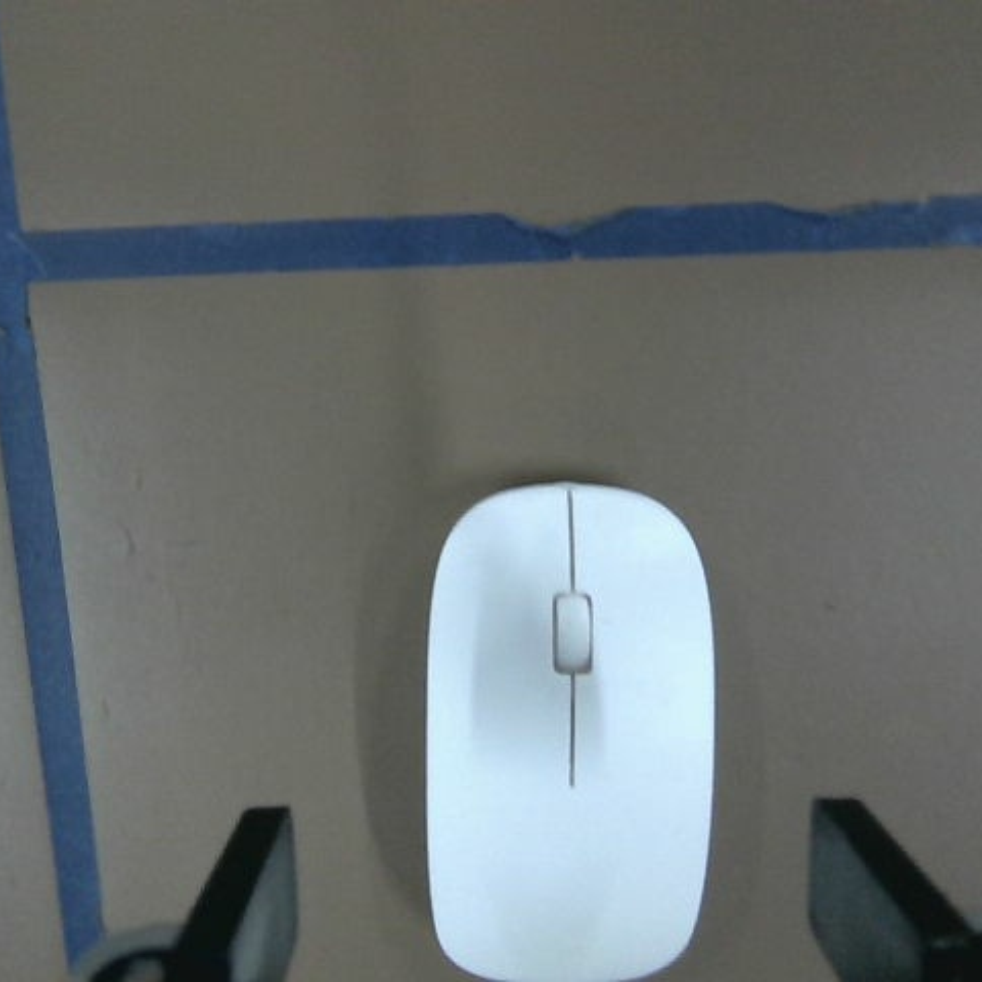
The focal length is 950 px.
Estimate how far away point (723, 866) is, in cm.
22.0
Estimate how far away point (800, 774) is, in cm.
21.5
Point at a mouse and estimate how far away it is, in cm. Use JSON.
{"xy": [569, 633], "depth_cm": 19.3}
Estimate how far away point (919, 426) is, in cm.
19.9
